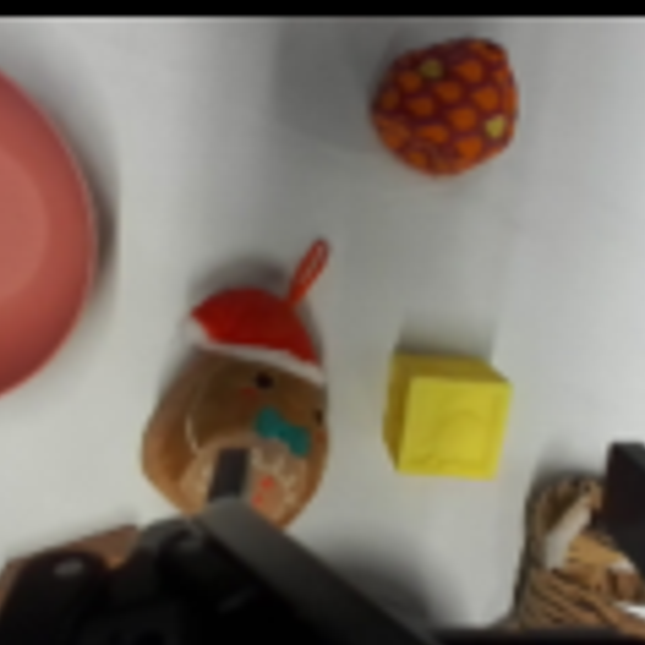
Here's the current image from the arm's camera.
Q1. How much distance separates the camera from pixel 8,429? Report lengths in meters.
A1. 0.386

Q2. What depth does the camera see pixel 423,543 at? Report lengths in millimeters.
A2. 426

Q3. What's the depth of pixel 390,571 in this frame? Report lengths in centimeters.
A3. 42.7

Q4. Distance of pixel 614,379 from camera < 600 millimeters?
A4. Yes.

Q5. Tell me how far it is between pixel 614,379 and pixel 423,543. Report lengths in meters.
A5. 0.158

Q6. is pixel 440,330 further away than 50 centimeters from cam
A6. No.

